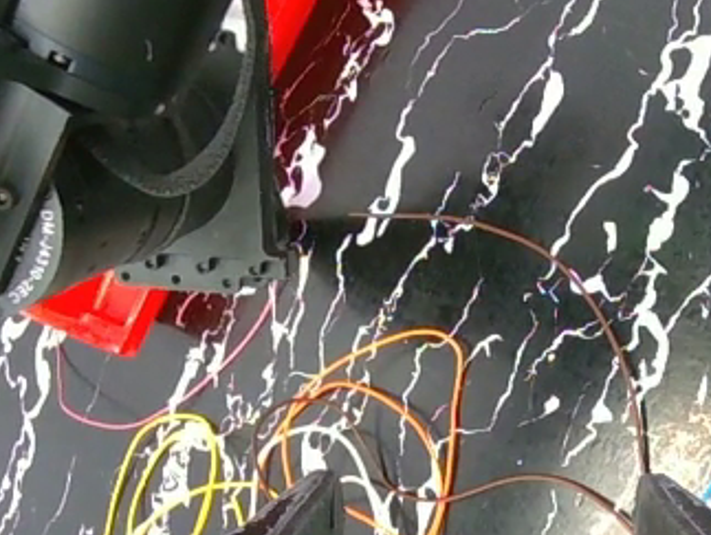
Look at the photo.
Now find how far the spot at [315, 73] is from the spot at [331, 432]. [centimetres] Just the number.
17.4
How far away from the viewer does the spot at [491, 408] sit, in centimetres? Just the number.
33.8
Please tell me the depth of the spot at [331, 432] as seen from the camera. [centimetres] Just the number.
38.0
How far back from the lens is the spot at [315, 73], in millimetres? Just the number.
437
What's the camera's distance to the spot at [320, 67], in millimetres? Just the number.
437
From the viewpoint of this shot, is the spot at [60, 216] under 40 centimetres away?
yes
